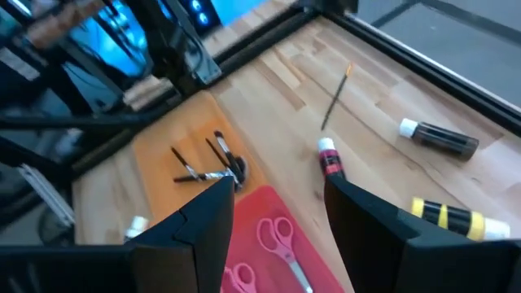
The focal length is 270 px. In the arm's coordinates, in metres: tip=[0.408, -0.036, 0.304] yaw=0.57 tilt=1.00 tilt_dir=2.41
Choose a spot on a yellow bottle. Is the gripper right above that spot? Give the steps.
Yellow bottle: pixel (452, 219)
Going straight down, the gripper lands at: (355, 279)
Error right in the picture ≈ 0.126 m
Error up in the picture ≈ 0.058 m
Picture right, in the arm's axes = (cos(yaw), sin(yaw)) = (cos(0.57), sin(0.57)) = (0.842, 0.540)
Picture up, in the arm's axes = (-sin(yaw), cos(yaw)) = (-0.540, 0.842)
Move = error right × picture right + error up × picture up = 0.126 × (0.842, 0.540) + 0.058 × (-0.540, 0.842) = (0.075, 0.117) m
Target = tip + move = (0.408, -0.036) + (0.075, 0.117) = (0.483, 0.081) m
Length of the move = √(0.075² + 0.117²) = 0.139 m
Lined up (within 0.02 m)? 0.139 ≥ 0.02, so no
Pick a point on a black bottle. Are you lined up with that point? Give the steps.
Black bottle: pixel (436, 136)
Going straight down, the gripper lands at: (355, 279)
Error right in the picture ≈ 0.147 m
Error up in the picture ≈ 0.176 m
Picture right, in the arm's axes = (cos(yaw), sin(yaw)) = (cos(0.57), sin(0.57)) = (0.842, 0.540)
Picture up, in the arm's axes = (-sin(yaw), cos(yaw)) = (-0.540, 0.842)
Move = error right × picture right + error up × picture up = 0.147 × (0.842, 0.540) + 0.176 × (-0.540, 0.842) = (0.029, 0.228) m
Target = tip + move = (0.408, -0.036) + (0.029, 0.228) = (0.437, 0.192) m
Length of the move = √(0.029² + 0.228²) = 0.230 m
Lined up (within 0.02 m)? 0.230 ≥ 0.02, so no
